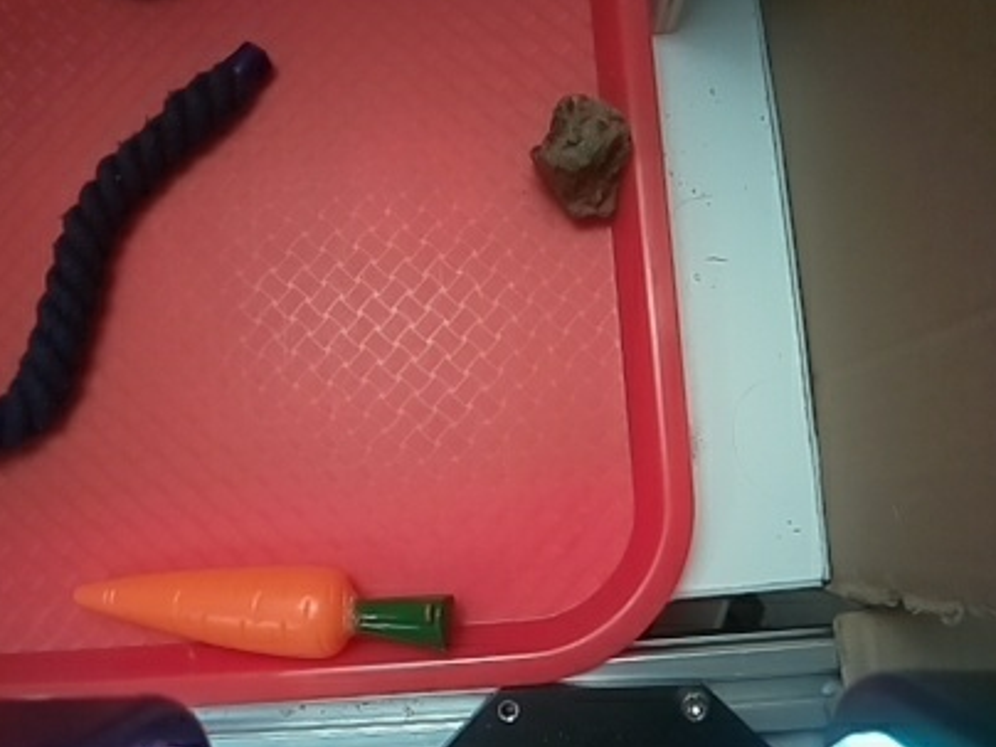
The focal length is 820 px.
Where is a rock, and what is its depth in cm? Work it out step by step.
Position in the image: (585, 151)
Endpoints: (560, 208), (610, 107)
Size in the image = √((610 − 560)² + (208 − 107)²) = 113 px
True size ≈ 3.6 cm
Depth = focal length × true size ÷ size in the image = 820 × 3.6 ÷ 113 = 26.1 cm
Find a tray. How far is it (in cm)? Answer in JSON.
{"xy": [644, 228], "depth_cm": 26.8}
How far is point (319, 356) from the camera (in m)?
0.280
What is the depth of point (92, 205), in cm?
27.5
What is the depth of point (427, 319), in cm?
28.1
